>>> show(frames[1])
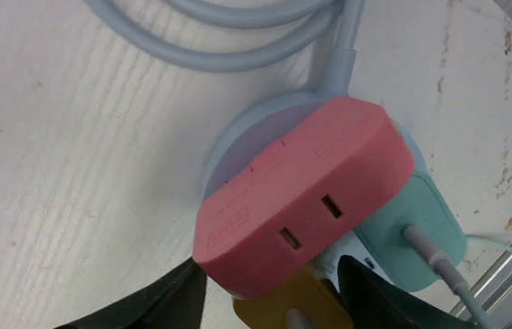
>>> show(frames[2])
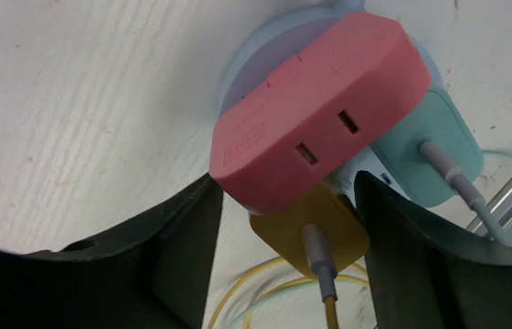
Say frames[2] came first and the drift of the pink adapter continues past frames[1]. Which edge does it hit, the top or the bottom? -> the bottom
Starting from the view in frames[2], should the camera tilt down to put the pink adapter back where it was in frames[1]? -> no
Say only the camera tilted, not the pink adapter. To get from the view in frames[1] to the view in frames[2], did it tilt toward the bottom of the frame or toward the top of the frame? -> toward the bottom of the frame
